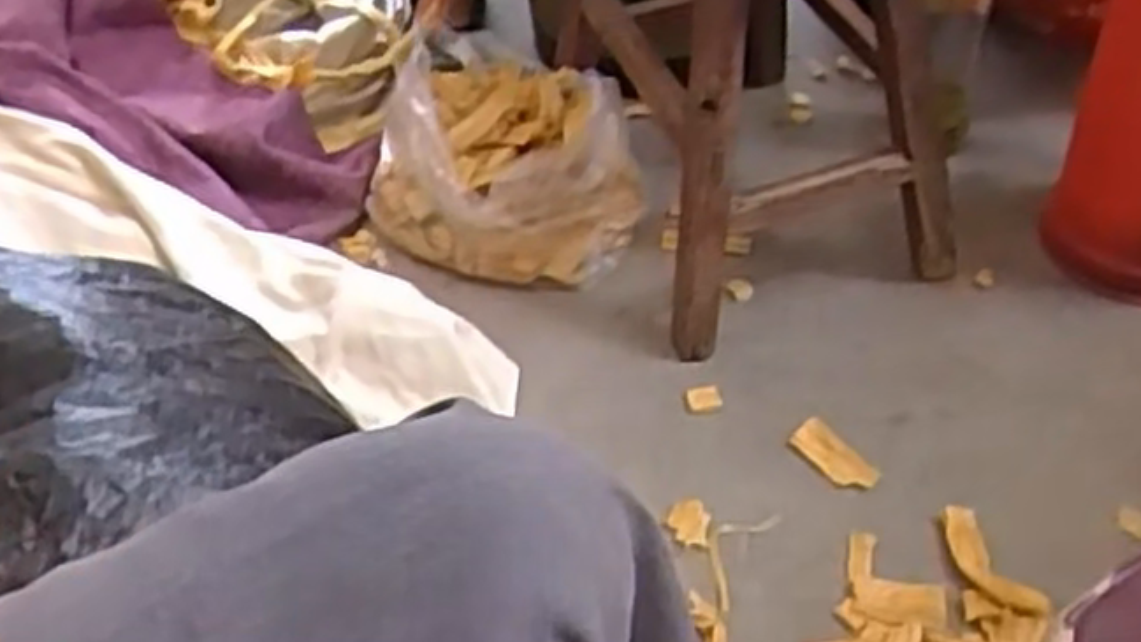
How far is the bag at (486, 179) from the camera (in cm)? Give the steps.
Endpoints: (366, 205), (643, 205)
Actual size: about 26.2 cm
Apparent size = 643 - 366 = 277 px
Focal length: about 1260 px
Distance from the camera = focal length * actual size / apparent size = 1260 * 26.2 / 277 = 119.2 cm
